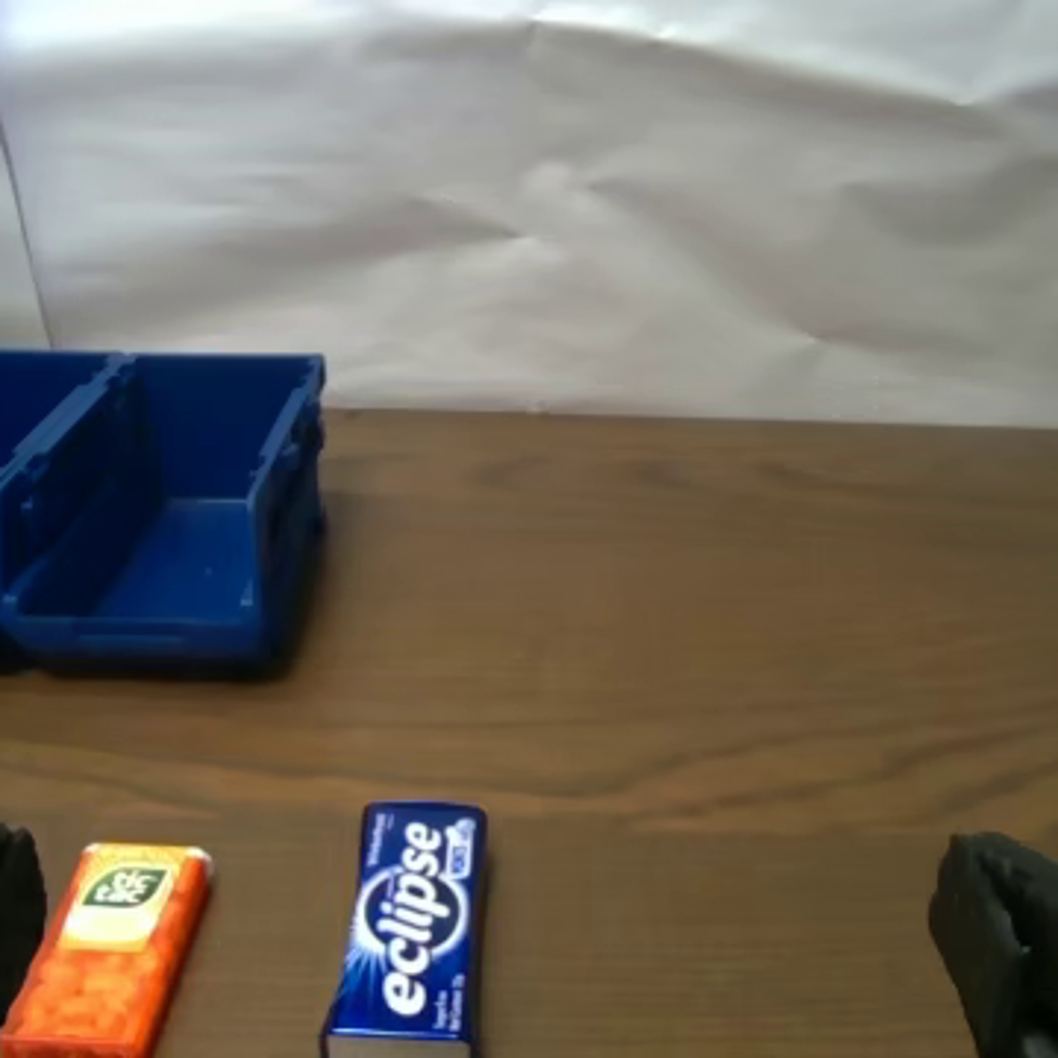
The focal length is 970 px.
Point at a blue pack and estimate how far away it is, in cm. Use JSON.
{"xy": [407, 980], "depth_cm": 24.1}
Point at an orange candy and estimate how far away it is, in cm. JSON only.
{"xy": [107, 965], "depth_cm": 25.2}
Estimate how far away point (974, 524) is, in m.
0.51
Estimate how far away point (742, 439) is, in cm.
59.6
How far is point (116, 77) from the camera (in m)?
0.51
